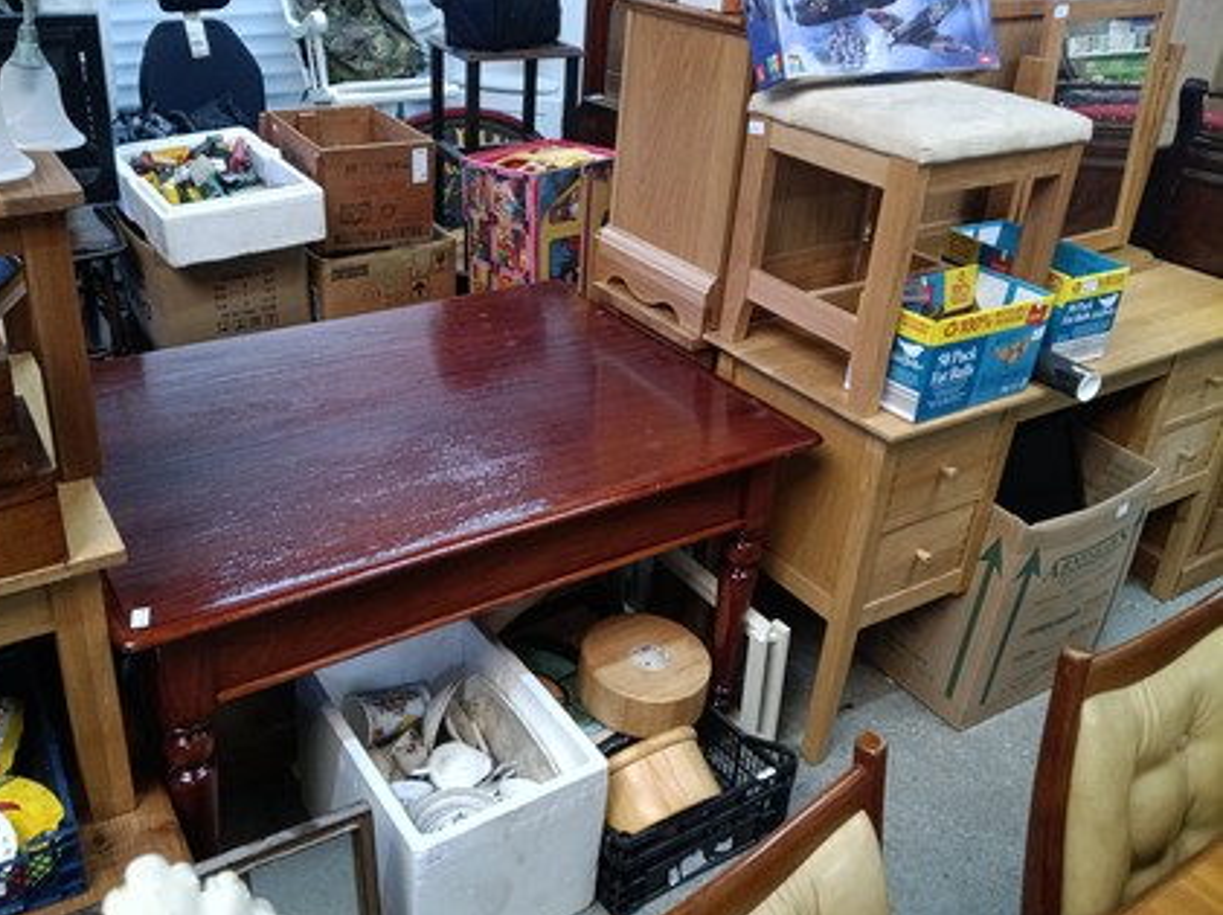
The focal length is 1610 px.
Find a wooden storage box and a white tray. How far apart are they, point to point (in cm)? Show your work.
Wooden storage box: at (361, 172), depth ≈ 403.9 cm
White tray: at (222, 216), depth ≈ 373.7 cm
Offset in the image plane ≈ 33.3 cm
Depth offset = 403.9 - 373.7 = 30.2 cm
Straight-line distance = √(offset in the image plane² + depth offset²) = √(33.3² + 30.2²) = 45.0 cm
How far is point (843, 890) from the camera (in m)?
1.924
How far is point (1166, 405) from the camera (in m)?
3.248
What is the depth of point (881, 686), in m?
3.309
